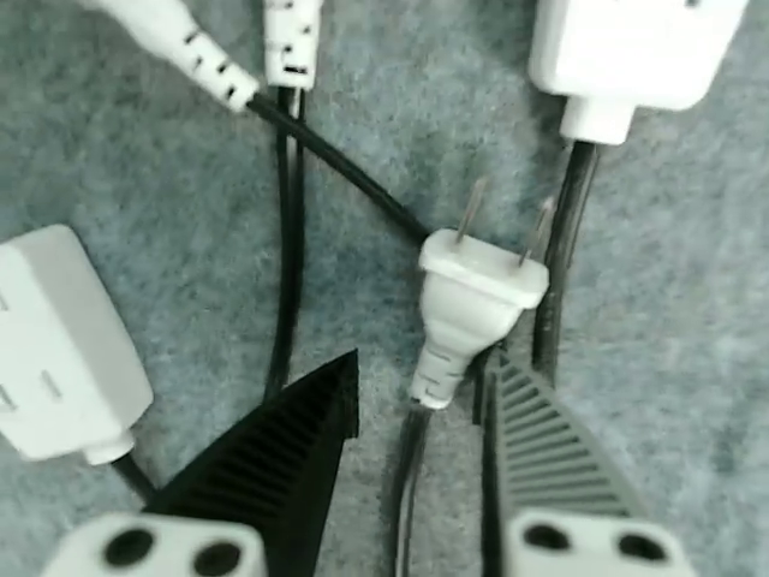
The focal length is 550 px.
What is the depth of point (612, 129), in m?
0.098
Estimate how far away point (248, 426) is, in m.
0.100
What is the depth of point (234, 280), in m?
0.127
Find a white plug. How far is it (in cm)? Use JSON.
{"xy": [76, 390], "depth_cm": 12.3}
